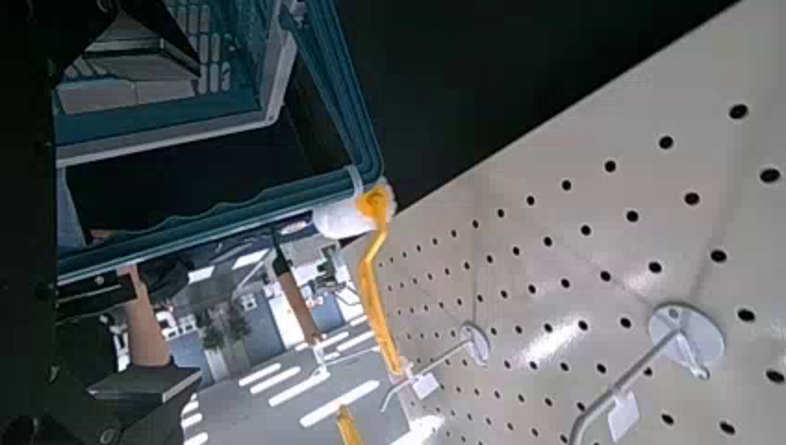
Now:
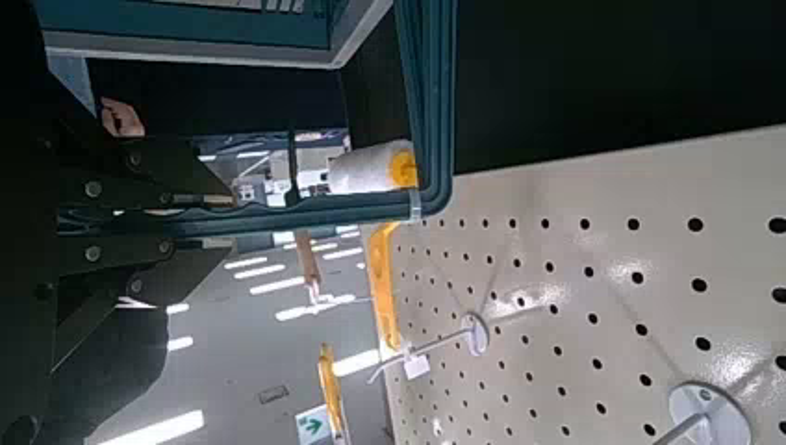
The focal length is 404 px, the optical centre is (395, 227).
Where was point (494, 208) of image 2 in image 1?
[456, 217]
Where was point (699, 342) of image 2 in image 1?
[652, 267]
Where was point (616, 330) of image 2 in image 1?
[586, 286]
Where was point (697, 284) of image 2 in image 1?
[631, 216]
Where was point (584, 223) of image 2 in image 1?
[530, 200]
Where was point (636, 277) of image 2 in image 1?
[585, 230]
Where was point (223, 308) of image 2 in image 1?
[243, 425]
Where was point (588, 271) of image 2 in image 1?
[547, 241]
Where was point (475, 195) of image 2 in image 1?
[438, 212]
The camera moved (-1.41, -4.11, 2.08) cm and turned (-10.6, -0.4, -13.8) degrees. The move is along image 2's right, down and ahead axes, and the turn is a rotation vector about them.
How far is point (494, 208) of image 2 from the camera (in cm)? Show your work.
In image 1: (456, 217)
Lens distortion: small
Without the rotation = (456, 217) rotated by (10.6, 0.4, 13.8) degrees = (470, 157)
Shift in y = 157 - 208 = -51 px
Pixels from centre = 157 - 227 = -70 px
Depth = (focal length · move down - pixels from centre · move ahead) / shift = (404 · (-4.11) - (-70) · 2.08) / (-51) = (-1660.44 - (-145.6)) / (-51) = -1514.84 / (-51) = 29.7 cm
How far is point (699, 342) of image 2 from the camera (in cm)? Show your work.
In image 1: (652, 267)
Lens distortion: small
Without the rotation = (652, 267) rotated by (10.6, 0.4, 13.8) degrees = (644, 253)
Shift in y = 253 - 342 = -89 px
Pixels from centre = 253 - 227 = 26 px
Depth = (focal length · move down - pixels from centre · move ahead) / shift = (404 · (-4.11) - 26 · 2.08) / (-89) = (-1660.44 - 54.08) / (-89) = -1714.52 / (-89) = 19.3 cm
